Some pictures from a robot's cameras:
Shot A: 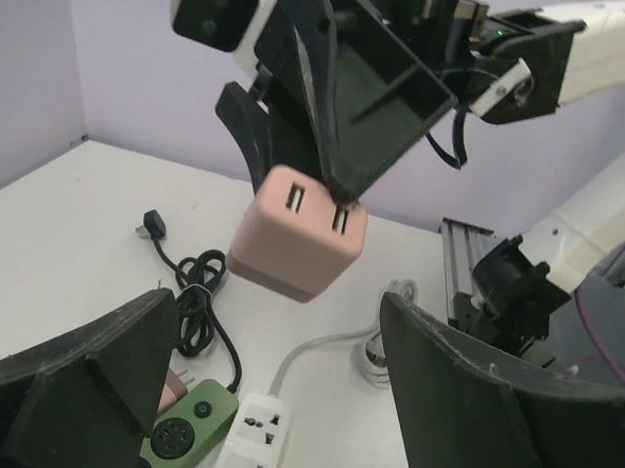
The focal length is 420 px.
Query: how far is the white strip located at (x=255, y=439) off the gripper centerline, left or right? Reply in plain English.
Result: My estimate is 2.6 centimeters left.
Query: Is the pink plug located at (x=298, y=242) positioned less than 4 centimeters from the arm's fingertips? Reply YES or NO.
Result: YES
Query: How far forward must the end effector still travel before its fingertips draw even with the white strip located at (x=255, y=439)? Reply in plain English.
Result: Still 1.8 centimeters.
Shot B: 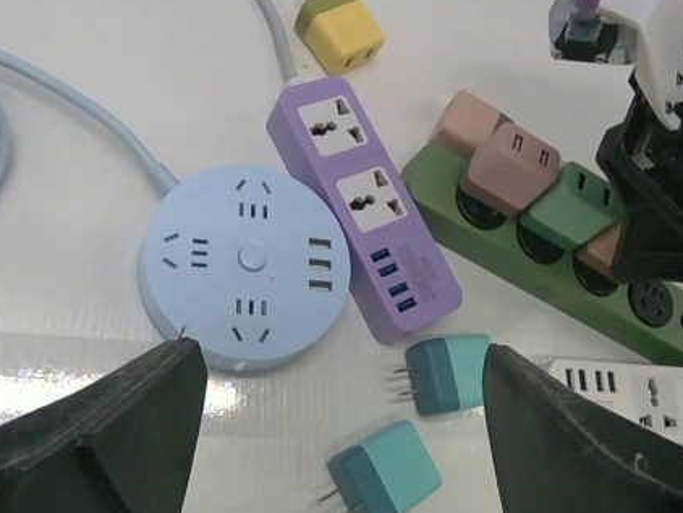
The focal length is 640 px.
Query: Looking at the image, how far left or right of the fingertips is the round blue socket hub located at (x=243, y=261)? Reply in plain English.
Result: My estimate is 5.7 centimeters left.
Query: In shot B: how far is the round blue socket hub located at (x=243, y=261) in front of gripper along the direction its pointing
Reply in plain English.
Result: 13.0 centimeters along the approach axis.
